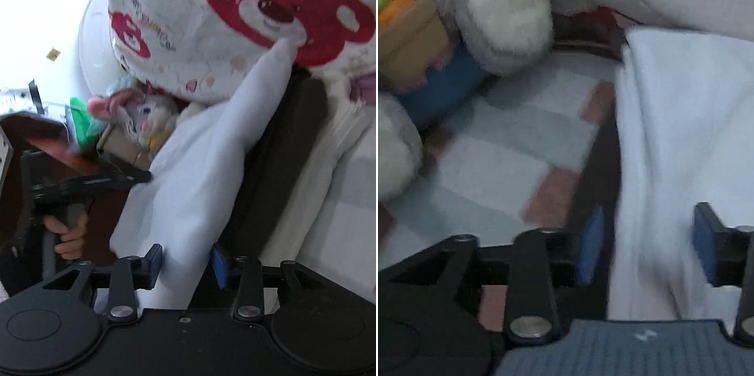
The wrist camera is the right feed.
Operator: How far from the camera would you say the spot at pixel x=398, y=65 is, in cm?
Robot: 32.3
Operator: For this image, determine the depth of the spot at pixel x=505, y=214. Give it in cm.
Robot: 38.2
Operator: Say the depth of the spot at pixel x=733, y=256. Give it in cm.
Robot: 9.7
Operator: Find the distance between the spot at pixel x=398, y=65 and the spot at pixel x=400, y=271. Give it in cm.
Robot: 29.4
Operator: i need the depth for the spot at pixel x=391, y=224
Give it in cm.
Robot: 40.0
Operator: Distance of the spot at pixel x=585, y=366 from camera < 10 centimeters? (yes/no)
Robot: Yes.
